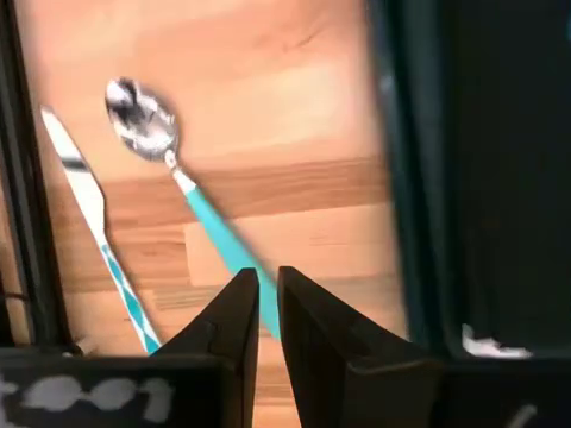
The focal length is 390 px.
Shift needed to aim at the teal-handled spoon at pixel [144, 124], excluding any forward motion?
A: 7 centimeters right / 3 centimeters up
B: 7 centimeters right / 3 centimeters down
C: 7 centimeters left / 3 centimeters down
D: 7 centimeters left / 3 centimeters up
D
how far ahead along the gripper direction is the knife at pixel [88, 195]
A: 2 centimeters
B: 17 centimeters
C: 9 centimeters
D: 5 centimeters
B
How much further along its pointing direction must the tool tip go to reach the level of the teal-handled spoon at pixel [144, 124]?
A: 94 centimeters
B: 29 centimeters
C: 16 centimeters
D: 52 centimeters
C
Does the end effector need a leftward or rightward shift to align with the knife at pixel [88, 195]?
A: left
B: right
A
